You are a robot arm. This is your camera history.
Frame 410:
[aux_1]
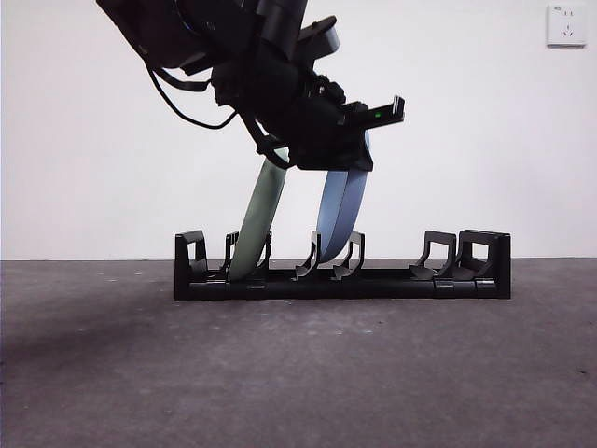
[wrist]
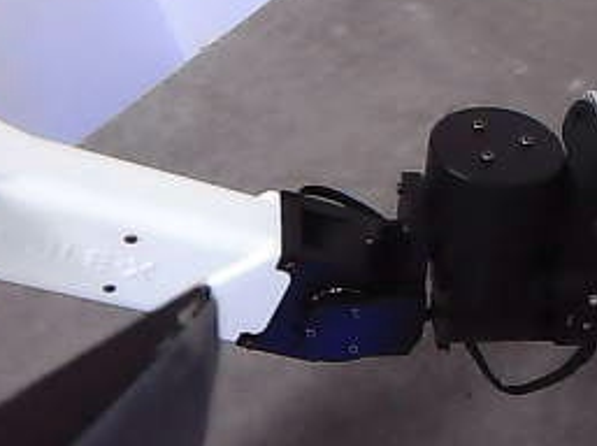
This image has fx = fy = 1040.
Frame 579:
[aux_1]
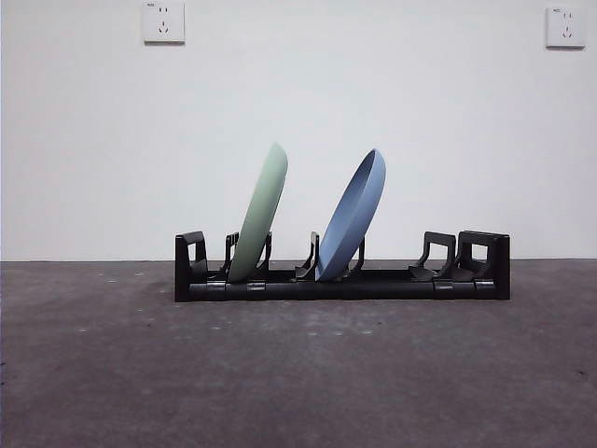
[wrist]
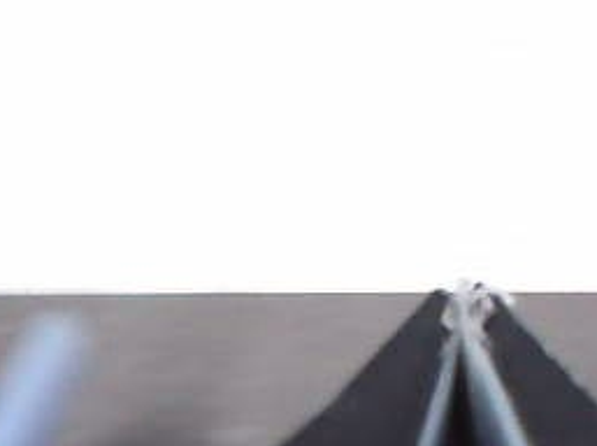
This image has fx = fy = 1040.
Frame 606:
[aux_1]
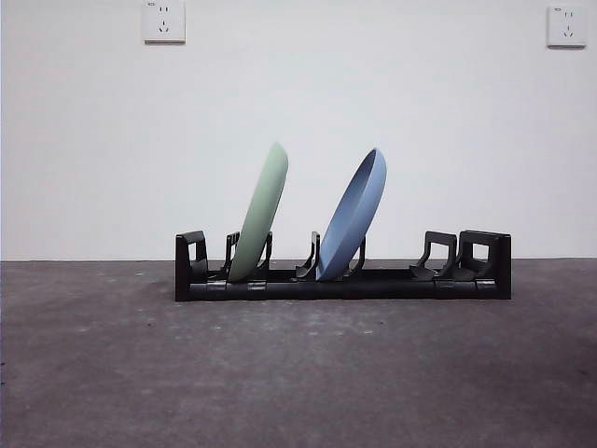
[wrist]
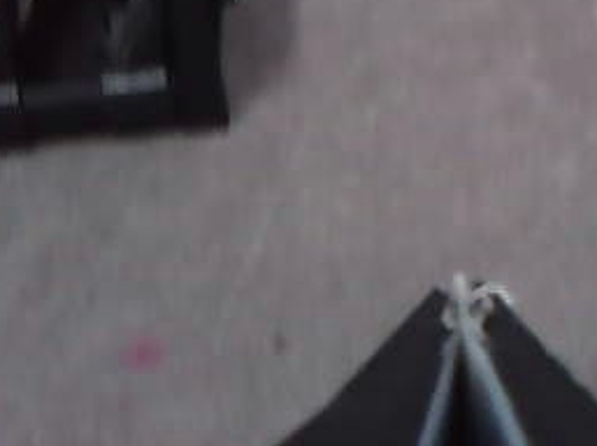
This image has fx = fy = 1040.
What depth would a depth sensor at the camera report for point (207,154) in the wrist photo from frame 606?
380 mm.
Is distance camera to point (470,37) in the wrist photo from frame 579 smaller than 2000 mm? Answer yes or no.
Yes.
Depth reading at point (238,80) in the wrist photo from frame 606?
419 mm.
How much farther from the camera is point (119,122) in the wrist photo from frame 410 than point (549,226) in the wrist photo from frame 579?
215 mm.
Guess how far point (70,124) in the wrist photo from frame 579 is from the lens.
908 mm.
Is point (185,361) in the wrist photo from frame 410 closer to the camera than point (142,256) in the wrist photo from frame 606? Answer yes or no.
Yes.
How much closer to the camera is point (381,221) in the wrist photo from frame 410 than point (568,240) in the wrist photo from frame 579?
404 mm.
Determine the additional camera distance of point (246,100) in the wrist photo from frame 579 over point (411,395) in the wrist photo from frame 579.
779 mm.
